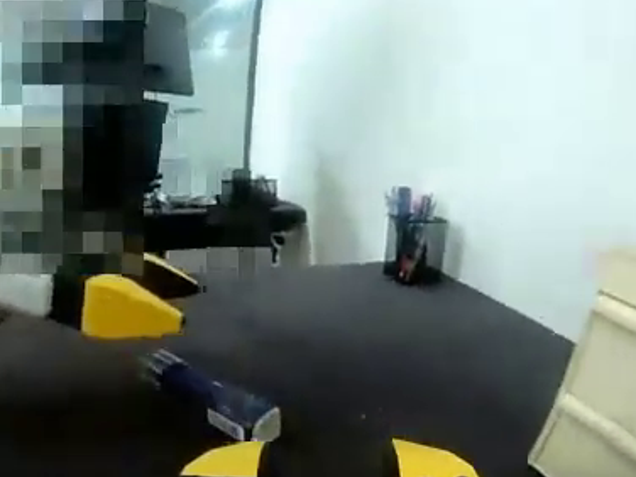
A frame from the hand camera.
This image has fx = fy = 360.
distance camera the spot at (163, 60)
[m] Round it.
0.96 m
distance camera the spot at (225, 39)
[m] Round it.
2.13 m
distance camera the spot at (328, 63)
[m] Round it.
1.03 m
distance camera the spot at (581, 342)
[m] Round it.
0.14 m
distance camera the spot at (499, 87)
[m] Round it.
0.44 m
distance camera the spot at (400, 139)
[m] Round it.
0.69 m
